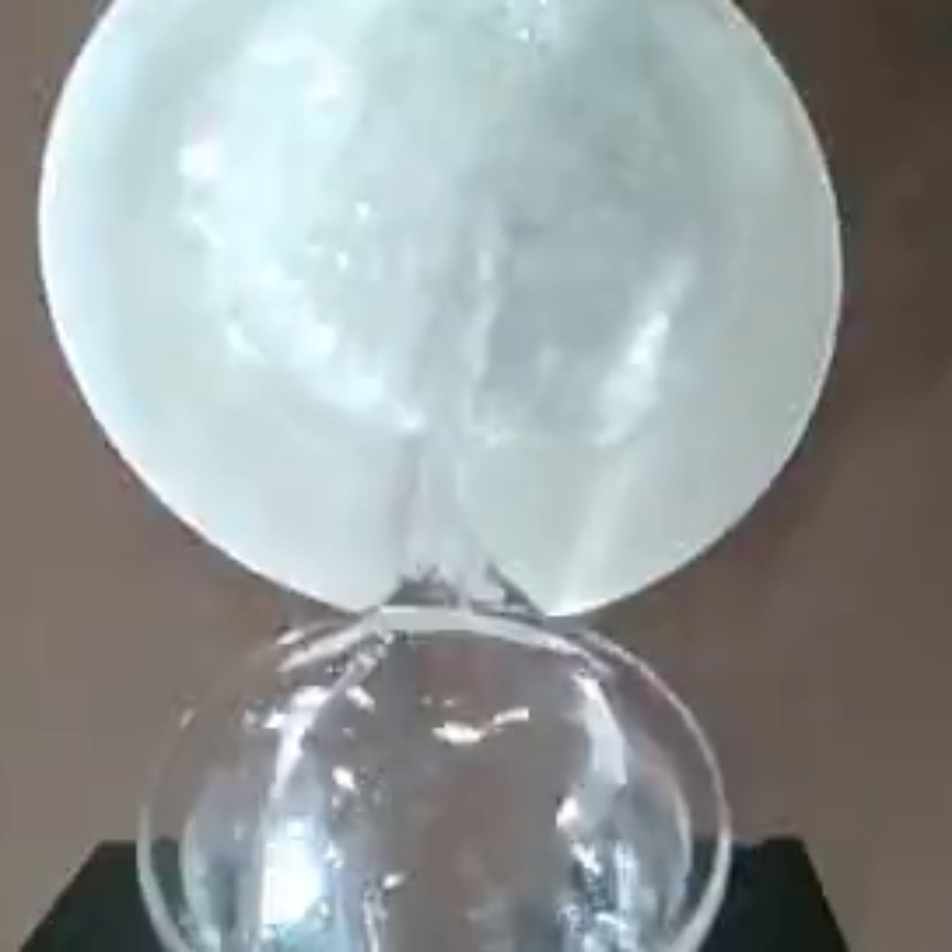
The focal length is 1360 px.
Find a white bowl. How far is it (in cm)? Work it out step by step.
Location: (425, 159)
Edges: (39, 222), (837, 248)
Apparent size = √((837 − 39)² + (248 − 222)²) = 798 px
True size ≈ 11.6 cm
Depth = focal length × true size ÷ apparent size = 1360 × 11.6 ÷ 798 = 19.8 cm
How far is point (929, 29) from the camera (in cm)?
21.9
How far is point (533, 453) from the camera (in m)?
0.225
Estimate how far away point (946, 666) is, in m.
0.278
